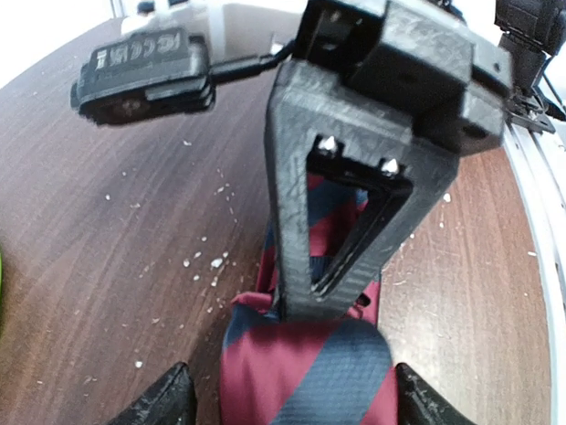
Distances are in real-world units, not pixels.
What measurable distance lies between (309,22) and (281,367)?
9.4cm

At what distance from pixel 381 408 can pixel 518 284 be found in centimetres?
13.1

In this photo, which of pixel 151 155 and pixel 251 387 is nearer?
pixel 251 387

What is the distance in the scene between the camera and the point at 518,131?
239 millimetres

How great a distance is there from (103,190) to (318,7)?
0.17 metres

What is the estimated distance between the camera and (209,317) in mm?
129

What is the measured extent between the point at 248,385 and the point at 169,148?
177 millimetres

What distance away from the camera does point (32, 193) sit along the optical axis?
0.18 meters

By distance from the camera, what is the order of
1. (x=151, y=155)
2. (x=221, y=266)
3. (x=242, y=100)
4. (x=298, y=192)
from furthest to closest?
(x=242, y=100) → (x=151, y=155) → (x=221, y=266) → (x=298, y=192)

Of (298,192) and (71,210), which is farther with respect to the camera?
(71,210)

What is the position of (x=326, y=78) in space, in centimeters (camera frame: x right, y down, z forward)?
(1.3, -3.9, 8.4)

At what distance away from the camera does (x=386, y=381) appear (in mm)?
68

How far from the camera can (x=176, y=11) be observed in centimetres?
8.5

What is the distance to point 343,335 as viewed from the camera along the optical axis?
0.08 metres

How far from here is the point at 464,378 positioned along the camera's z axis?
0.11 metres

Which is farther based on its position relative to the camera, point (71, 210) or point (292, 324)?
point (71, 210)

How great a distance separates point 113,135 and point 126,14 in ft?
2.01

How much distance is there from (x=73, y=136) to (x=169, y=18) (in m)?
0.20

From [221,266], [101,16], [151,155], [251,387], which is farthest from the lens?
[101,16]

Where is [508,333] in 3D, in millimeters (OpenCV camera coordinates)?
(115, 61, 119)

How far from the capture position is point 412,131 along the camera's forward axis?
8.8cm

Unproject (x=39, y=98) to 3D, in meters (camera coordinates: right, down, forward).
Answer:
(-0.305, -0.145, 0.285)

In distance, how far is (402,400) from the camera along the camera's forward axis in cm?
7.6
